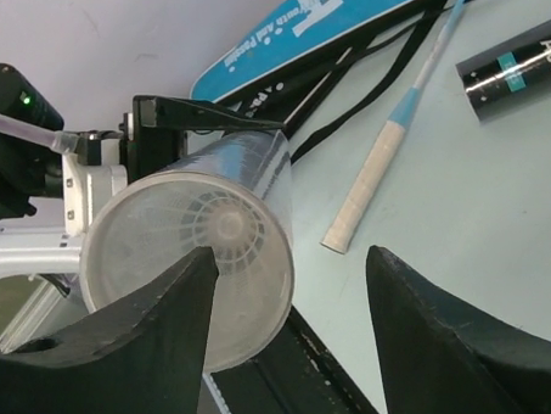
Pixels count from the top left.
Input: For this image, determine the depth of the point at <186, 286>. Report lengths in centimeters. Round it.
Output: Around 11 centimeters.
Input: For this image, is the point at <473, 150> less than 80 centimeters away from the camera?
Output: yes
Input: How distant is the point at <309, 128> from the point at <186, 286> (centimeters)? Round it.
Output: Close to 55 centimeters.
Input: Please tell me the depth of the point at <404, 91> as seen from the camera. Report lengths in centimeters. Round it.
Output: The depth is 57 centimeters.
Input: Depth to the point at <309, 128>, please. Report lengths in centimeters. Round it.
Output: It's about 65 centimeters away.
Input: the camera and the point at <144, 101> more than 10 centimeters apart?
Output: yes
